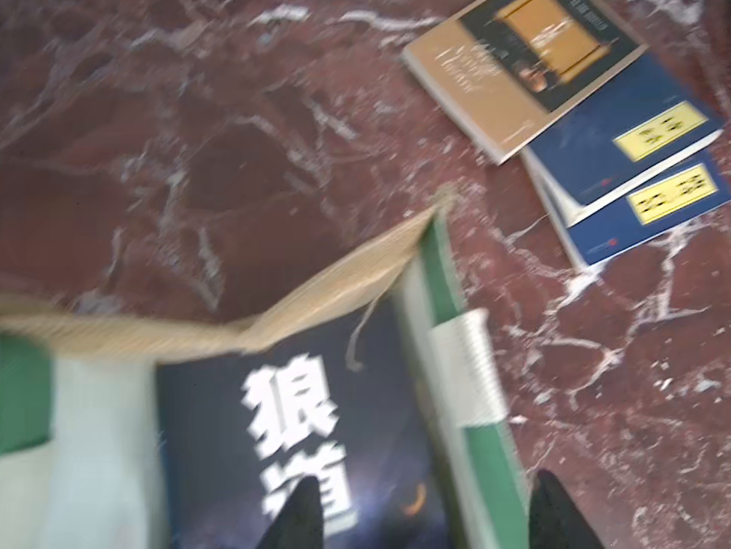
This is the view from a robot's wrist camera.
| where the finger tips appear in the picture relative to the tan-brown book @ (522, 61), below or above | below |
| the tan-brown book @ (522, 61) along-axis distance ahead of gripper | 17.2 in |
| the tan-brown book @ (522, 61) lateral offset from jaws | 3.8 in right |
